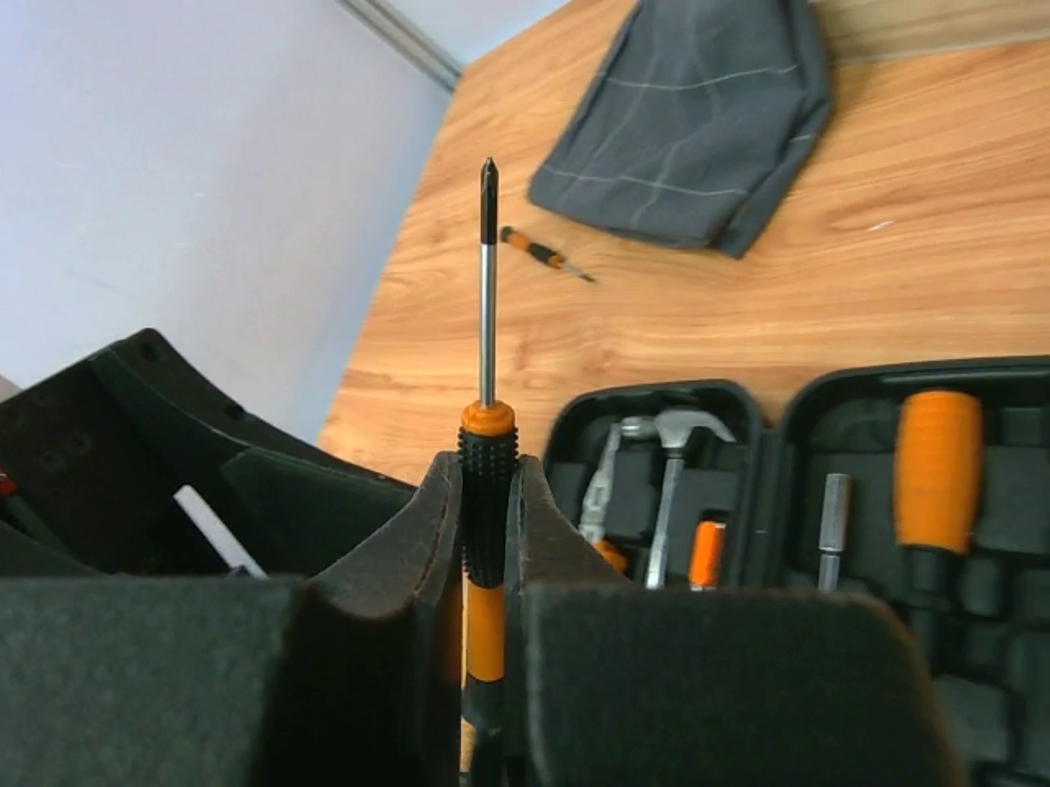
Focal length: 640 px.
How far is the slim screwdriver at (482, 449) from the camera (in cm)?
14.0
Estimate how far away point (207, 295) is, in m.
0.706
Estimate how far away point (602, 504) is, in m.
0.357
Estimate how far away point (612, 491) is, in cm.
35.3
